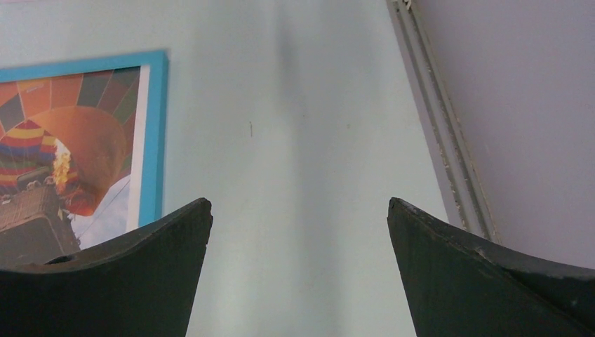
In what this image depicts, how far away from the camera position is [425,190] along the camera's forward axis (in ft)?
1.28

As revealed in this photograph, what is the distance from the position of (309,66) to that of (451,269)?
0.43 metres

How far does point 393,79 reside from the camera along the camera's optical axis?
1.507 ft

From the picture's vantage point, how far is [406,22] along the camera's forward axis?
524mm

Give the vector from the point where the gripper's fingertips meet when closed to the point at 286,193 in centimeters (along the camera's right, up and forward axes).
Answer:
(-1.7, -1.3, 24.4)

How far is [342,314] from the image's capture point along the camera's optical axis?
1.106 feet

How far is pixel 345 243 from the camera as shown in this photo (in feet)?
1.20

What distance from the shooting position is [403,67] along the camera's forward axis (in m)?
0.47

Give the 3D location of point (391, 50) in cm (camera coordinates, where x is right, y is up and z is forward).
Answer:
(14.8, 19.2, 48.3)

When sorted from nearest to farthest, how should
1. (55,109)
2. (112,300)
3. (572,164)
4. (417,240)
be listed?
(112,300)
(417,240)
(572,164)
(55,109)

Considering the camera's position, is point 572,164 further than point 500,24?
No

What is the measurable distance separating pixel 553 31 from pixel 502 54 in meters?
0.07

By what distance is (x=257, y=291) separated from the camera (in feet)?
1.15

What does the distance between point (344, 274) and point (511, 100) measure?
0.29m

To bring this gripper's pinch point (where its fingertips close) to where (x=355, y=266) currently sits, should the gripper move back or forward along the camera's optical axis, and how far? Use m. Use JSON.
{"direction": "forward", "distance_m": 0.207}

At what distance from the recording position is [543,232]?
1.081 ft

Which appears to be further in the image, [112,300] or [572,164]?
[572,164]

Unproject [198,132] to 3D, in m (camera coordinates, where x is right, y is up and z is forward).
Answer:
(-0.144, 0.054, 0.430)

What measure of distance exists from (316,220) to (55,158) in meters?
0.37

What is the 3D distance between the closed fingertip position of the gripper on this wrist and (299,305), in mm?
236

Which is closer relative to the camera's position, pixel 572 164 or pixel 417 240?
pixel 417 240

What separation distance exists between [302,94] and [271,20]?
6.39 inches

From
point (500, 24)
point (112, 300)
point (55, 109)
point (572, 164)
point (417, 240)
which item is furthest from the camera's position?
point (55, 109)

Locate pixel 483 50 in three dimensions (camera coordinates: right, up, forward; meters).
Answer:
(0.241, 0.158, 0.393)

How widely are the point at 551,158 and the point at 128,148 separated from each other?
1.680ft

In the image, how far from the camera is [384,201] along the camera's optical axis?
0.39 metres

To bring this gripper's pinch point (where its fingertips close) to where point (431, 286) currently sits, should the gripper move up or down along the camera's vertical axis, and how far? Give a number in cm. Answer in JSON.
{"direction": "down", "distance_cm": 2.2}
